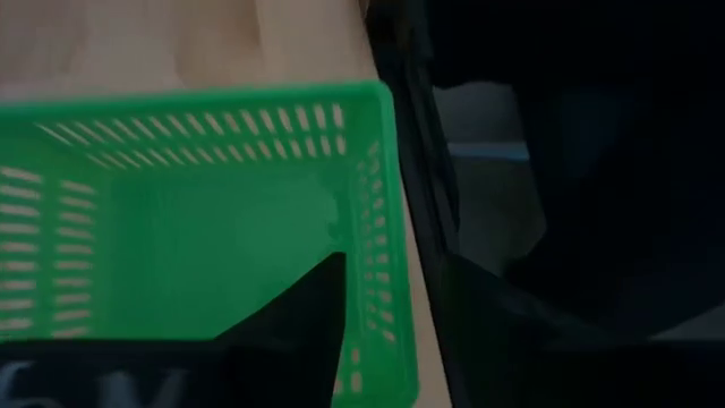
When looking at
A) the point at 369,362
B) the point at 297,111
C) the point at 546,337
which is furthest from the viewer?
the point at 369,362

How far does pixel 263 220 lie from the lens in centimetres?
18.2

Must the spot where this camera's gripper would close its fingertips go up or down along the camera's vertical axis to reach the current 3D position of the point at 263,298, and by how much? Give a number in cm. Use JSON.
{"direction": "down", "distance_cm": 2.5}

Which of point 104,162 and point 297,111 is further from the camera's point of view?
point 104,162

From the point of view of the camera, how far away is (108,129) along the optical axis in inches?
5.53

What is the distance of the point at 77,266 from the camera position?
6.33 inches

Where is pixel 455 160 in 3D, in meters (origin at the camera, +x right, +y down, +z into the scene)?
(0.050, -0.025, 0.200)

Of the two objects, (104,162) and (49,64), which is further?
(49,64)

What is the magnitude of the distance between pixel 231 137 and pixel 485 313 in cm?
12.5

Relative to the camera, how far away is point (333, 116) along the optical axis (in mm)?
144

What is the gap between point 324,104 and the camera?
0.135 meters

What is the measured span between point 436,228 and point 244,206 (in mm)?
98

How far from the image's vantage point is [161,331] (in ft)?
0.561

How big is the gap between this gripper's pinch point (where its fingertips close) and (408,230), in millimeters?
82

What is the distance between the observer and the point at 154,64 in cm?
19.9

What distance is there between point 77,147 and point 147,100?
0.053m

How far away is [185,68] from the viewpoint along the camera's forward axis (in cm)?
20.0

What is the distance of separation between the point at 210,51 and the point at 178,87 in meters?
0.027

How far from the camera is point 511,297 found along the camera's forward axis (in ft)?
0.248

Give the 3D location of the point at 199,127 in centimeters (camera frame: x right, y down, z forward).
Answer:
(-6.6, -3.2, 14.5)

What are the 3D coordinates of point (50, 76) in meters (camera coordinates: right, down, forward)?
(-0.169, -0.070, 0.195)

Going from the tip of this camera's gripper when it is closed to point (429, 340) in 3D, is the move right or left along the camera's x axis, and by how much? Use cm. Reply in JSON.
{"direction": "right", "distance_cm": 2.2}

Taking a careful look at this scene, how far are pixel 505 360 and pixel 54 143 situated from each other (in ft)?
0.586

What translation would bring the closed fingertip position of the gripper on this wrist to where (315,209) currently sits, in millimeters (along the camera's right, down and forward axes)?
(-35, -18, 75)

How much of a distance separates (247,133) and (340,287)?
93mm

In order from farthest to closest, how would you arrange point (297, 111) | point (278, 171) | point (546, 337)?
point (278, 171) → point (297, 111) → point (546, 337)
